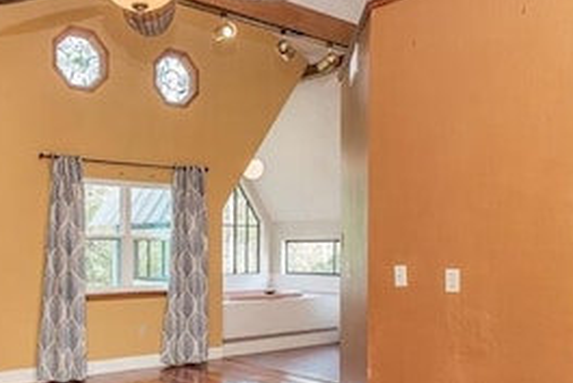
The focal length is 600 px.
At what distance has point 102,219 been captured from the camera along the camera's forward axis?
667 centimetres

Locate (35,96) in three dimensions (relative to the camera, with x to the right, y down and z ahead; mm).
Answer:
(-2433, -913, 5639)

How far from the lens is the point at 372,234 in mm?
3804

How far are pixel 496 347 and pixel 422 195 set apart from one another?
89cm

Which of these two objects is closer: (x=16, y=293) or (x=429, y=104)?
(x=429, y=104)

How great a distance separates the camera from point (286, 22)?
16.1ft

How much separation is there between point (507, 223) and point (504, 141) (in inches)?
15.9

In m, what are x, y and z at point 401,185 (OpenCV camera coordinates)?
(0.62, -0.01, 3.67)

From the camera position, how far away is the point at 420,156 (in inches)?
141

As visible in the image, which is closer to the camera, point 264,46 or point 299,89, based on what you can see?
point 264,46

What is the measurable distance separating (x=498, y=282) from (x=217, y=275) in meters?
4.47

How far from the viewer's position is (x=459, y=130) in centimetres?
342

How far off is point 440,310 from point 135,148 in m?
4.05

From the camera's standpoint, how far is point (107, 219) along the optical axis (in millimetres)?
6696

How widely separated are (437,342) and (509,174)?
0.94 m

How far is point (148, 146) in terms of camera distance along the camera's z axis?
6534 millimetres

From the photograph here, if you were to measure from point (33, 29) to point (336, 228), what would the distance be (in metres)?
6.49

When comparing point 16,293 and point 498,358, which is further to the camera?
point 16,293

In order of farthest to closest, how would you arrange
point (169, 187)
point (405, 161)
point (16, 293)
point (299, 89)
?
point (299, 89)
point (169, 187)
point (16, 293)
point (405, 161)

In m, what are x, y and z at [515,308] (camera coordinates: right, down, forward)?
(1.07, 0.59, 3.12)

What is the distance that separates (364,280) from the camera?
3945mm

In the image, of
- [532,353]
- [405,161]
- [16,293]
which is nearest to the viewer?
[532,353]

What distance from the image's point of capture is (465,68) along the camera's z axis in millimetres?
3430
